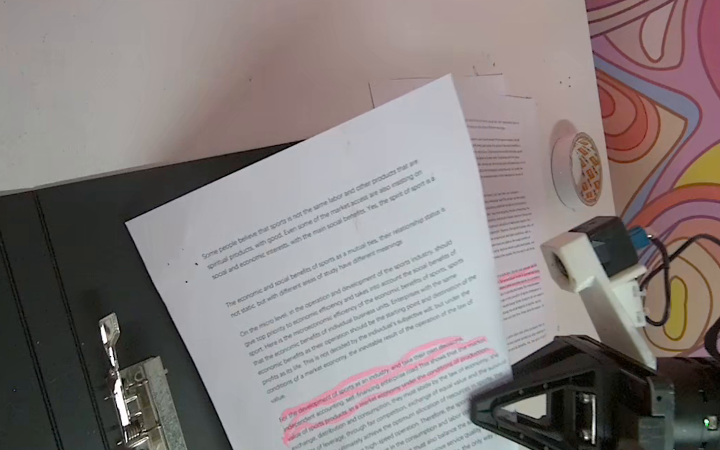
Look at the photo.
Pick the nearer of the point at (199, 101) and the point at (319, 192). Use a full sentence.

In the depth comparison of the point at (199, 101) and the point at (319, 192), the closer one is the point at (319, 192).

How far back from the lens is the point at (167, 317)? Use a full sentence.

The range from the camera to the point at (167, 317) is 11.5 inches.

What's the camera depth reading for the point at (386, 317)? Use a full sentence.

The camera is separated from the point at (386, 317) by 11.3 inches.

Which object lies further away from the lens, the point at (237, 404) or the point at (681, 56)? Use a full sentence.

Of the point at (237, 404) and the point at (681, 56), the more distant from the viewpoint is the point at (681, 56).

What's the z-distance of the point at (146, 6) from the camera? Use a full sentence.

Relative to the camera, the point at (146, 6) sits at a depth of 11.7 inches.

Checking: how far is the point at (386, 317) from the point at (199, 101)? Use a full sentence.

Going straight from the point at (386, 317) to the point at (199, 101) covers 7.2 inches.

